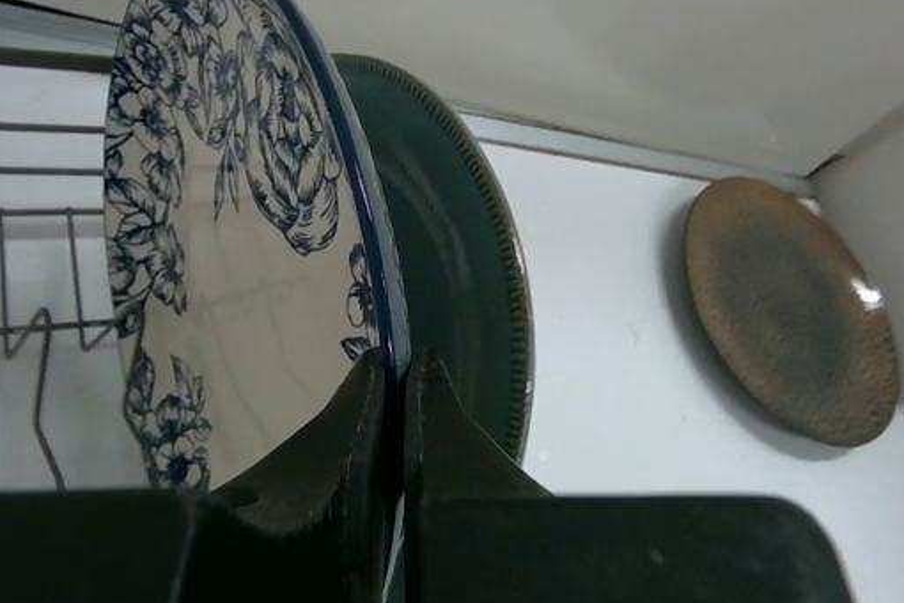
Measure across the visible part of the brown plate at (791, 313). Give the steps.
Actual size ~ 23.9 cm
Opposite edges: (706, 190), (876, 434)
Size in pixels = sqrt((876 - 706)**2 + (434 - 190)**2) = 297 px
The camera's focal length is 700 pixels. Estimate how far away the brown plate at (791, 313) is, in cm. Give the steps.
Distance = focal length * actual size / size in pixels = 700 * 23.9 / 297 = 56.3 cm
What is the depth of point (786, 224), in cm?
64.5
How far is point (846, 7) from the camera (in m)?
0.54
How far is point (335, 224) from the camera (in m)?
0.17
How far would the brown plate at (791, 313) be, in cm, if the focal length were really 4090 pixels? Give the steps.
Distance = focal length * actual size / size in pixels = 4090 * 23.9 / 297 = 329.1 cm
